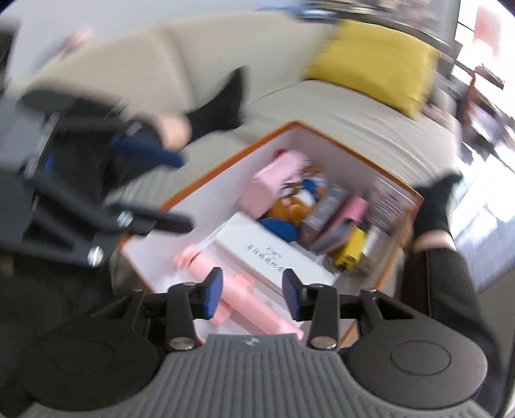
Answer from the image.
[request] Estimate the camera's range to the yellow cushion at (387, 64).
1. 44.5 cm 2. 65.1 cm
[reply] 2
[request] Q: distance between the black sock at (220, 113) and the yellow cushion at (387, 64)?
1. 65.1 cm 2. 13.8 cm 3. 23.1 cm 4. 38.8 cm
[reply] 1
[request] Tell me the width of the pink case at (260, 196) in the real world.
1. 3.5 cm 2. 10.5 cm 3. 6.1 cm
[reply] 1
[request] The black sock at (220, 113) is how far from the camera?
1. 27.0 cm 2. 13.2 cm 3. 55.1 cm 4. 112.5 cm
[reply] 3
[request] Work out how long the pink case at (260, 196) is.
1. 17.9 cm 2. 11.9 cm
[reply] 2
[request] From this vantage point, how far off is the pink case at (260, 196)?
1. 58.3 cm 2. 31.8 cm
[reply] 2
